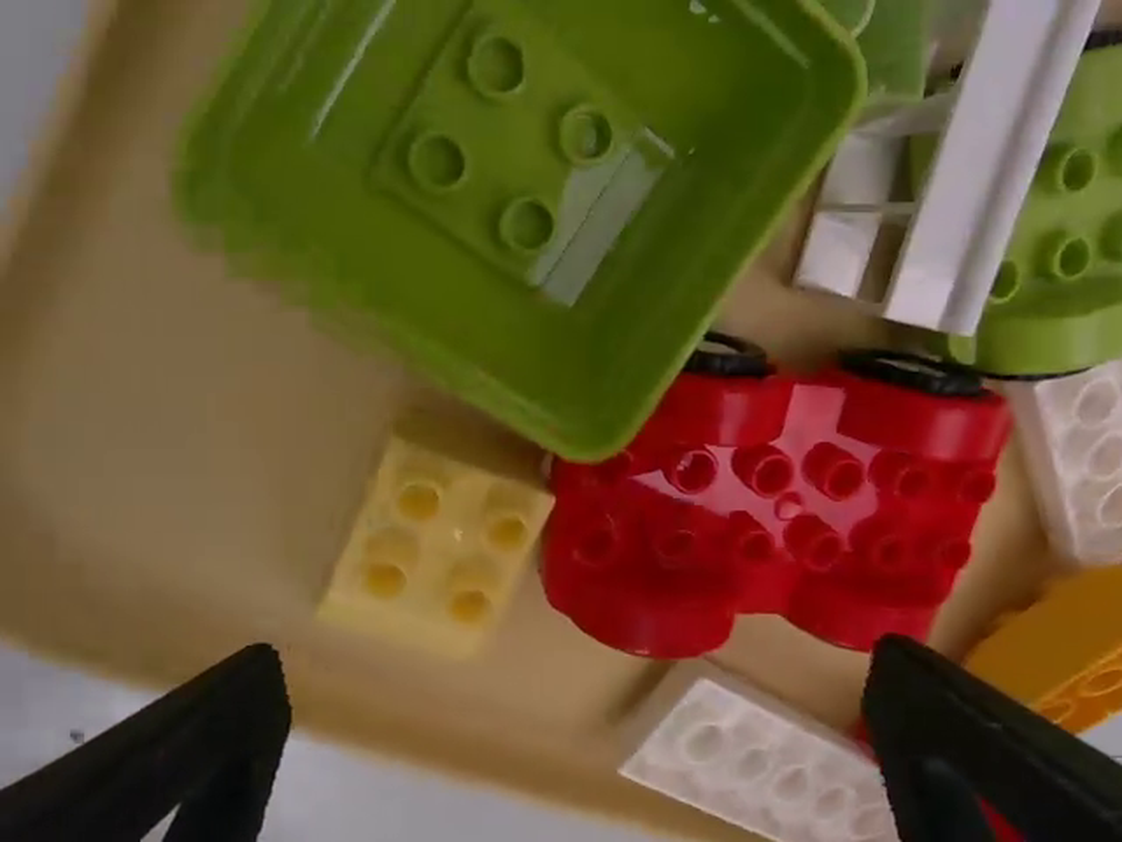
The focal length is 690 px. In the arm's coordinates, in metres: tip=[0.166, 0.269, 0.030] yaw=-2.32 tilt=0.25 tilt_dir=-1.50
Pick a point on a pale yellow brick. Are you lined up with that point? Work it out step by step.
Pale yellow brick: at (440, 544)
Spot straight below the gripper: (538, 536)
Offset right in the picture ≈ -0.019 m
Offset up in the picture ≈ 0.000 m
Picture right, in the arm's axes = (cos(yaw), sin(yaw)) = (cos(-2.32), sin(-2.32)) = (-0.681, -0.732)
Picture up, in the arm's axes = (-sin(yaw), cos(yaw)) = (0.732, -0.681)
Move = offset right × picture right + offset up × picture up = -0.019 × (-0.681, -0.732) + 0.000 × (0.732, -0.681) = (0.013, 0.014) m
Goal = tip + move = (0.166, 0.269) + (0.013, 0.014) = (0.179, 0.283) m
Distance to move = √(0.013² + 0.014²) = 0.019 m
Lined up (within 0.02 m)? 0.019 < 0.02, so yes
